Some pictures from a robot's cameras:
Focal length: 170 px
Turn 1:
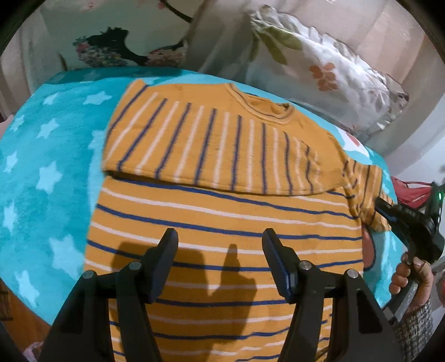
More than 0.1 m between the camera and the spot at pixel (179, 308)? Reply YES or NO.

YES

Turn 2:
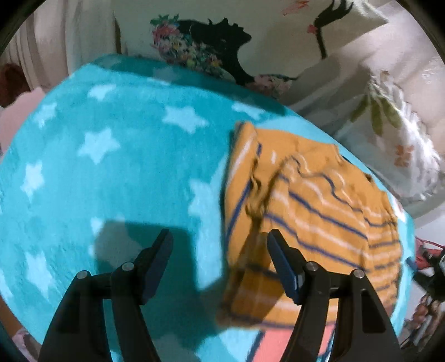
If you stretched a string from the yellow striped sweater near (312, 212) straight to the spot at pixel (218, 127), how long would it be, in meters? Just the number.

0.157

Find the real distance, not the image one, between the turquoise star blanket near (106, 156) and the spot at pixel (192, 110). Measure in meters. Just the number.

0.128

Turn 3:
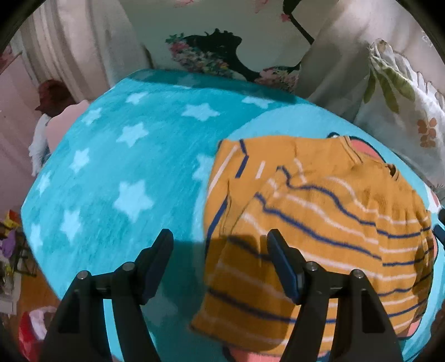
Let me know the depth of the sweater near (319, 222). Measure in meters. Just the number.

0.135

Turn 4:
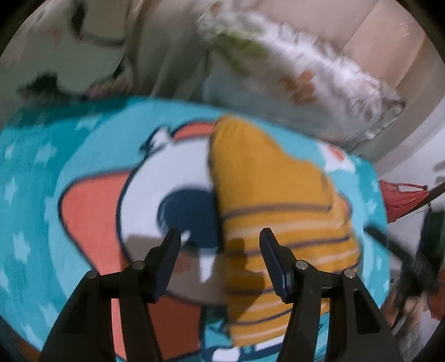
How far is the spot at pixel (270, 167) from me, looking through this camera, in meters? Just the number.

0.204

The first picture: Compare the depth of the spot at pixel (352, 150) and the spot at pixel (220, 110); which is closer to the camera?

spot at pixel (220, 110)

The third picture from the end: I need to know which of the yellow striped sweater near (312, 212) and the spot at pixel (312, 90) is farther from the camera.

spot at pixel (312, 90)

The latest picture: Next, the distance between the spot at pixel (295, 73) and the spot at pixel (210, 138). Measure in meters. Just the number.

0.178

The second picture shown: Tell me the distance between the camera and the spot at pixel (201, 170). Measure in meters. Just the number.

0.185

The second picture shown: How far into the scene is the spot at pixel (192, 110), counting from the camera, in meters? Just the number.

0.217

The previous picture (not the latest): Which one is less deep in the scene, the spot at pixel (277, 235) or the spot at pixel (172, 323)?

spot at pixel (277, 235)

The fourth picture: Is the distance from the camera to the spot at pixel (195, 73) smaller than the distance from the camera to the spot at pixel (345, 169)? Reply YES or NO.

YES

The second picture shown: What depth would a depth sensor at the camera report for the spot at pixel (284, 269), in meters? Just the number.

0.078

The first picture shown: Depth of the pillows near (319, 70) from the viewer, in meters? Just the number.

0.248

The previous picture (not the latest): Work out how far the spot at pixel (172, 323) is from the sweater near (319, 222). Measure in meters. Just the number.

0.171

